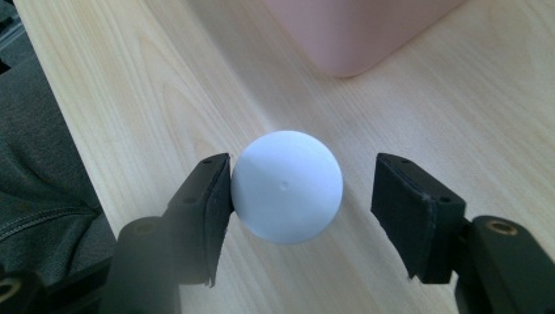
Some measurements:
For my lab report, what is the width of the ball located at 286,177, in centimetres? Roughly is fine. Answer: 4 centimetres
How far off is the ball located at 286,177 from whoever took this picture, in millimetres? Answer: 89 millimetres
